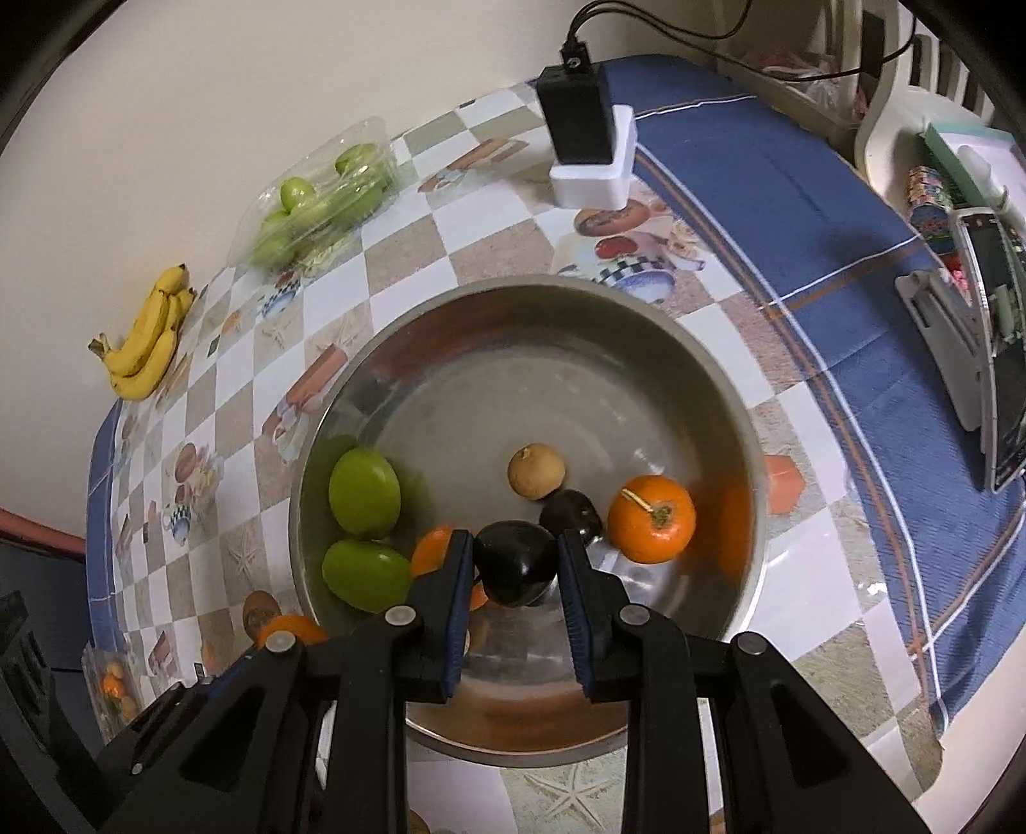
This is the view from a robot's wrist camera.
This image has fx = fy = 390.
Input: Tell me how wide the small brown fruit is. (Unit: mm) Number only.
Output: 27
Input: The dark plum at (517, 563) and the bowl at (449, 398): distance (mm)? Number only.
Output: 130
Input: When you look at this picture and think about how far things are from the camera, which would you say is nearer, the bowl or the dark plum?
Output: dark plum
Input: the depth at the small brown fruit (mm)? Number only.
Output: 172
